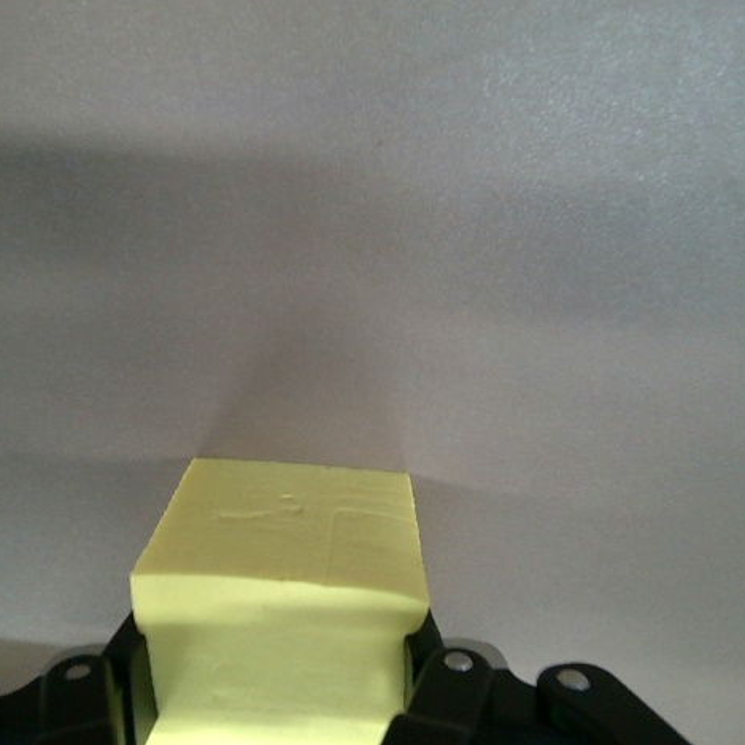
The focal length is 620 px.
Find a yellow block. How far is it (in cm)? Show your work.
Pixel: (280, 583)
Edges: (134, 609), (426, 609)
Span in pixels = 426 − 134 = 292 px
True span ≈ 6.1 cm
Distance = focal length × true span ÷ span in pixels = 620 × 6.1 ÷ 292 = 13.0 cm
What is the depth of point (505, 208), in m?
0.148
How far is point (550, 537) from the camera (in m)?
0.180
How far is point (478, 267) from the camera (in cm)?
15.3
